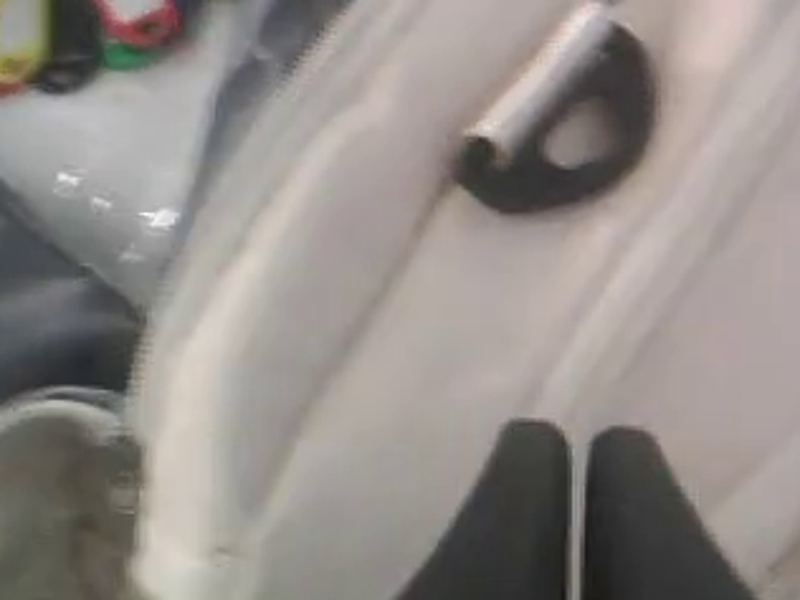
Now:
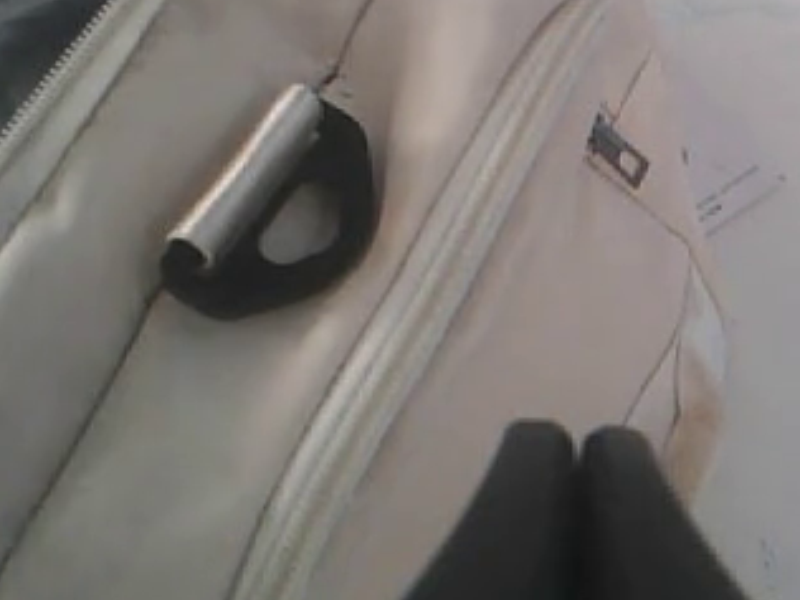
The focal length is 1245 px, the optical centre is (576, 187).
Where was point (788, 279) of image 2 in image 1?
out of view
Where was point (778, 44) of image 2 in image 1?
out of view
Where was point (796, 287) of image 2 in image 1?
out of view
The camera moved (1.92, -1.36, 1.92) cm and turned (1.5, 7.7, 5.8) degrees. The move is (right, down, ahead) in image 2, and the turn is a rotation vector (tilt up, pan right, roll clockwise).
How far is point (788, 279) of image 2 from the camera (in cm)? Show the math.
Match in image 1: out of view, so can't triangulate
Depth: about 42.6 cm
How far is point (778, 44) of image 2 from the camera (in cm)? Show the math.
Match in image 1: out of view, so can't triangulate
Depth: about 48.1 cm
